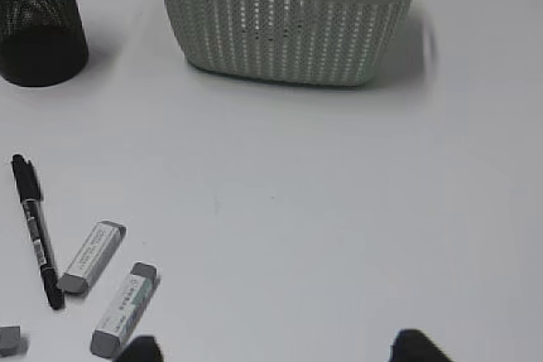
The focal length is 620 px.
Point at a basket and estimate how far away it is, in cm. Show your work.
Pixel: (286, 28)
Opposite edges: (173, 30), (394, 30)
Apparent size = 394 - 173 = 221 px
Real size ≈ 17.1 cm
Depth = focal length × real size / apparent size = 620 × 17.1 / 221 = 48.0 cm
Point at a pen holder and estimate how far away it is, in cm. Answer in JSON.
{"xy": [27, 13], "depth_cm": 45.6}
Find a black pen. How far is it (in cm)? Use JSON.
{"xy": [27, 183], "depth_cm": 42.4}
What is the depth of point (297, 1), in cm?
44.1
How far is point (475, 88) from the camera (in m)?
0.516
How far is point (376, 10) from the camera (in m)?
0.444
